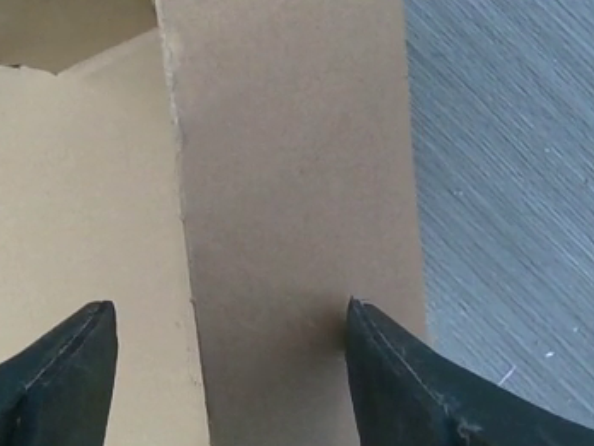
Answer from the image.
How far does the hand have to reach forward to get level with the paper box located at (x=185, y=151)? 16 millimetres
